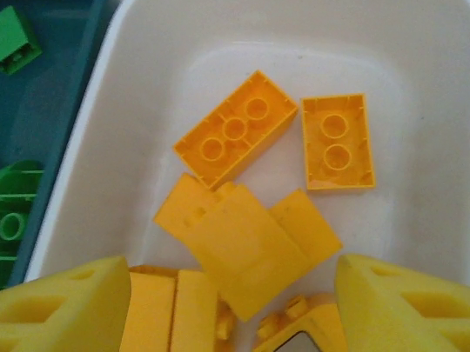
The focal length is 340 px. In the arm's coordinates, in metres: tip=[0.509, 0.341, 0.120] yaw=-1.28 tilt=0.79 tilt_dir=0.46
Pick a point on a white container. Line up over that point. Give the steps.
White container: pixel (383, 25)
Spot straight below the gripper: (245, 269)
Offset right in the picture: about 0.067 m
Offset up in the picture: about 0.109 m
Picture right, in the arm's axes = (cos(yaw), sin(yaw)) = (cos(-1.28), sin(-1.28)) = (0.287, -0.958)
Picture up, in the arm's axes = (-sin(yaw), cos(yaw)) = (0.958, 0.287)
Move = offset right * picture right + offset up * picture up = 0.067 * (0.287, -0.958) + 0.109 * (0.958, 0.287) = (0.124, -0.033) m
New position = tip + move = (0.509, 0.341) + (0.124, -0.033) = (0.633, 0.308) m
Distance to move = sqrt(0.124^2 + (-0.033)^2) = 0.128 m
Lined up already (within 0.02 m)? 0.128 >= 0.02, so no
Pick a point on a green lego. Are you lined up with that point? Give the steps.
Green lego: pixel (8, 39)
Spot straight below the gripper: (245, 269)
Offset right in the picture: about -0.168 m
Offset up in the picture: about 0.148 m
Picture right, in the arm's axes = (cos(yaw), sin(yaw)) = (cos(-1.28), sin(-1.28)) = (0.287, -0.958)
Picture up, in the arm's axes = (-sin(yaw), cos(yaw)) = (0.958, 0.287)
Move = offset right * picture right + offset up * picture up = -0.168 * (0.287, -0.958) + 0.148 * (0.958, 0.287) = (0.094, 0.203) m
New position = tip + move = (0.509, 0.341) + (0.094, 0.203) = (0.603, 0.544) m
Distance to move = sqrt(0.094^2 + 0.203^2) = 0.224 m
Lined up (within 0.02 m)? 0.224 >= 0.02, so no
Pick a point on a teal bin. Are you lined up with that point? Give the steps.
Teal bin: pixel (10, 119)
Spot straight below the gripper: (245, 269)
Offset right in the picture: about -0.173 m
Offset up in the picture: about 0.097 m
Picture right, in the arm's axes = (cos(yaw), sin(yaw)) = (cos(-1.28), sin(-1.28)) = (0.287, -0.958)
Picture up, in the arm's axes = (-sin(yaw), cos(yaw)) = (0.958, 0.287)
Move = offset right * picture right + offset up * picture up = -0.173 * (0.287, -0.958) + 0.097 * (0.958, 0.287) = (0.043, 0.194) m
New position = tip + move = (0.509, 0.341) + (0.043, 0.194) = (0.552, 0.535) m
Distance to move = sqrt(0.043^2 + 0.194^2) = 0.199 m
Lined up (within 0.02 m)? 0.199 >= 0.02, so no
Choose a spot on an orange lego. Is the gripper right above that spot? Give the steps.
Orange lego: pixel (248, 122)
Spot straight below the gripper: (245, 269)
Offset right in the picture: about -0.002 m
Offset up in the picture: about 0.070 m
Picture right, in the arm's axes = (cos(yaw), sin(yaw)) = (cos(-1.28), sin(-1.28)) = (0.287, -0.958)
Picture up, in the arm's axes = (-sin(yaw), cos(yaw)) = (0.958, 0.287)
Move = offset right * picture right + offset up * picture up = -0.002 * (0.287, -0.958) + 0.070 * (0.958, 0.287) = (0.066, 0.022) m
New position = tip + move = (0.509, 0.341) + (0.066, 0.022) = (0.575, 0.363) m
Distance to move = sqrt(0.066^2 + 0.022^2) = 0.070 m
Lined up (within 0.02 m)? 0.070 >= 0.02, so no
